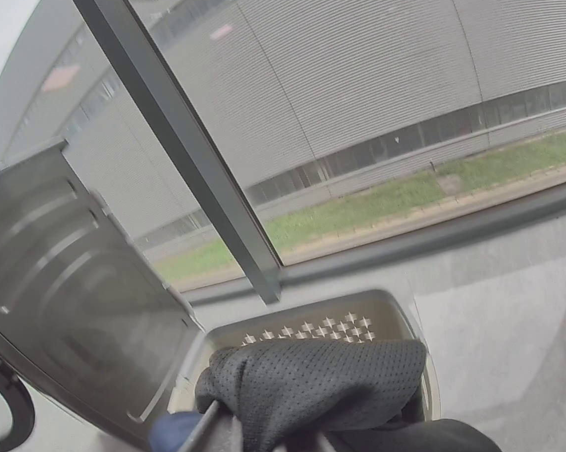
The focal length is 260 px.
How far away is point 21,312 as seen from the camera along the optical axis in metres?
0.299

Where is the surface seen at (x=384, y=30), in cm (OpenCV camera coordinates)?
(29.1, -53.7, 60.2)

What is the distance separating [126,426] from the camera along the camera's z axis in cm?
39.5

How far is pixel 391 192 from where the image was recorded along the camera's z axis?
2.806ft

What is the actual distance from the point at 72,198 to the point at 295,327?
21.64 inches

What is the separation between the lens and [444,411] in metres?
0.436

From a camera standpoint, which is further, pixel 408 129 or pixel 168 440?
pixel 408 129

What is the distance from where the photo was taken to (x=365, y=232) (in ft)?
3.122

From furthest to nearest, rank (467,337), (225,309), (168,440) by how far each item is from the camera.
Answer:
(225,309) > (467,337) > (168,440)

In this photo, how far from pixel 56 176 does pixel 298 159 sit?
683 mm

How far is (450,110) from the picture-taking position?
27.02 inches

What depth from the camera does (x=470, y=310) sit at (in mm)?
609

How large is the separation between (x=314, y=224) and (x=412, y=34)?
68.8 cm

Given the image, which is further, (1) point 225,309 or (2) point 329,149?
(1) point 225,309

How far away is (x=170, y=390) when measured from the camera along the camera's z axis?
0.535 metres

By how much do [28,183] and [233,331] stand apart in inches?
20.51

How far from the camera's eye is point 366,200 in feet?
2.896

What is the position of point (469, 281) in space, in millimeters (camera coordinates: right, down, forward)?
(567, 155, 688)

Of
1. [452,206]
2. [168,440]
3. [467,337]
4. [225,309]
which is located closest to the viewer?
[168,440]

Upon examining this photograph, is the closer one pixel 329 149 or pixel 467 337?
pixel 467 337

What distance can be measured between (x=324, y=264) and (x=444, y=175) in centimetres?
52.5

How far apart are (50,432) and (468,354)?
175.8cm

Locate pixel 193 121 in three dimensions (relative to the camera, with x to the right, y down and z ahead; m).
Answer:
(-0.281, -0.342, 0.771)
